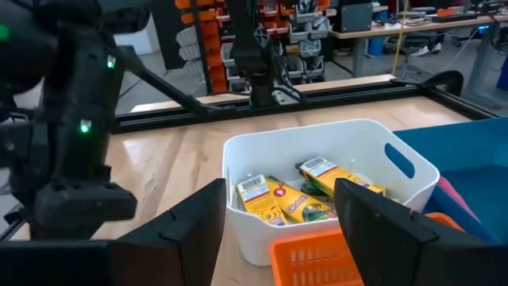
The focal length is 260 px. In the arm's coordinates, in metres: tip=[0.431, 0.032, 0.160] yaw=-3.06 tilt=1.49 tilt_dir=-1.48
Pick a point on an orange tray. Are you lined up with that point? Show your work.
Orange tray: at (321, 266)
Going straight down, the gripper lands: below the image
Error right in the image ≈ 0.031 m
Error up in the image ≈ 0.062 m
Image right, in the arm's axes = (cos(yaw), sin(yaw)) = (cos(-3.06), sin(-3.06)) = (-0.997, -0.082)
Image up, in the arm's axes = (-sin(yaw), cos(yaw)) = (0.082, -0.997)
Move = error right × image right + error up × image up = 0.031 × (-0.997, -0.082) + 0.062 × (0.082, -0.997) = (-0.026, -0.064) m
Target = tip + move = (0.431, 0.032) + (-0.026, -0.064) = (0.405, -0.032) m
Length of the move = √((-0.026)² + (-0.064)²) = 0.069 m
Lined up (within 0.02 m)? 0.069 ≥ 0.02, so no
